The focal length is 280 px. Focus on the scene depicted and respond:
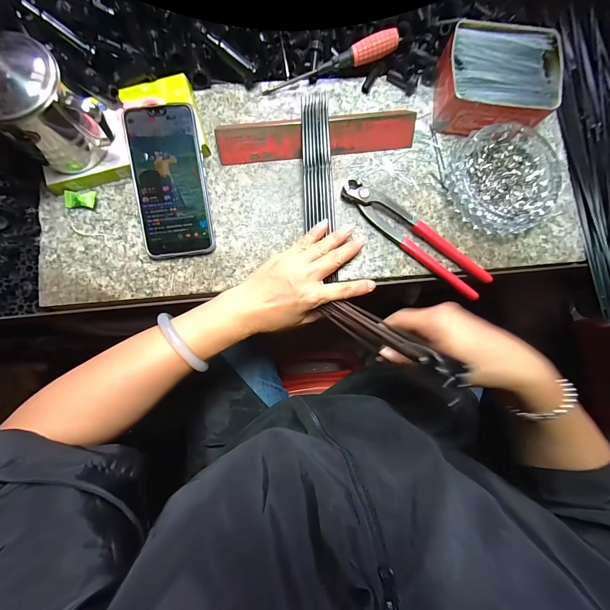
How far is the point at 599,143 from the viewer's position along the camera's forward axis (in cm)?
35.3

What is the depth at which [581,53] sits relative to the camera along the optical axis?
1.218 feet

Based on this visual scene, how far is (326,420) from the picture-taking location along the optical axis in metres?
0.376

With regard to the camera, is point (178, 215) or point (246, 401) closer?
point (178, 215)

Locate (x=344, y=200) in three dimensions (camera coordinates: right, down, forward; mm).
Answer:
(47, -125, 332)

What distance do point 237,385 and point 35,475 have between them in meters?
0.254

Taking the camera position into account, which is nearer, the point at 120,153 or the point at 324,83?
the point at 120,153

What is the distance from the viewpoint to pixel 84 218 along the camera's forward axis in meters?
0.319

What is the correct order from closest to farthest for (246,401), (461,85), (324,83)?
(461,85)
(324,83)
(246,401)

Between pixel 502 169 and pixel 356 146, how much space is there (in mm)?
174

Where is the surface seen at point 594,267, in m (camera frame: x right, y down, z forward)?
(0.351, -0.046, 0.336)

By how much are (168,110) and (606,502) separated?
22.41 inches

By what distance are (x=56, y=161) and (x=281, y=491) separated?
15.73 inches

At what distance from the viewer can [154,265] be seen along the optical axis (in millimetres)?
315

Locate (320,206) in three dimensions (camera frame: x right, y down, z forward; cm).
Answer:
(1.7, -11.3, 31.6)

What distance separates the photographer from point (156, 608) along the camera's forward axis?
136 millimetres

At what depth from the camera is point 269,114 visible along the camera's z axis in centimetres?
34.1

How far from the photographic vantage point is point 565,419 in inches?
10.36

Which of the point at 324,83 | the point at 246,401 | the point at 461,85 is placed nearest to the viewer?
the point at 461,85

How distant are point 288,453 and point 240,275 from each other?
0.190 meters

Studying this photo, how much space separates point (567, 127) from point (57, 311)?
0.674 meters

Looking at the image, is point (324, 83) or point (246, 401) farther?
point (246, 401)

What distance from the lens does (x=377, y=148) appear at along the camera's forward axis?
1.112 ft
